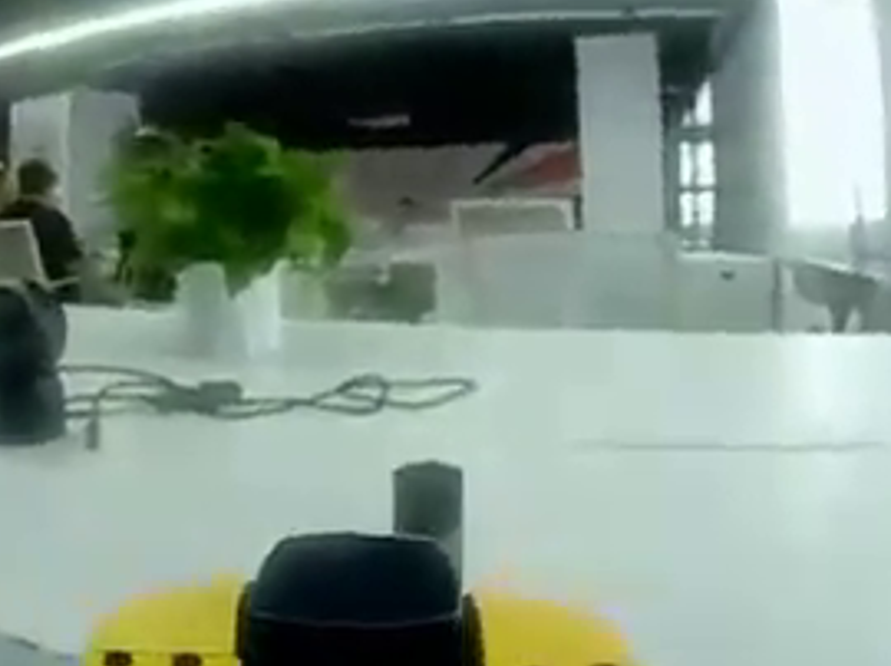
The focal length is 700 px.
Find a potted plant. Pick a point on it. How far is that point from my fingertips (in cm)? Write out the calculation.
Where the fingertips would meet: pixel (449, 546), depth ≈ 12.8 cm
Potted plant: pixel (235, 206), depth ≈ 87.3 cm
Forward = object depth − fingertip depth = 87.3 − 12.8 = 74.5 cm
Right of the fingertips ≈ -20.9 cm
Down from the fingertips ≈ -12.7 cm
Total distance = √(forward² + right² + down²) = √(74.5² + (-20.9)² + (-12.7)²) = 78.4 cm
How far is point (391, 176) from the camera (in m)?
5.214
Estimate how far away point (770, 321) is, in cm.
244.7
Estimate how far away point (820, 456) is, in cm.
46.1
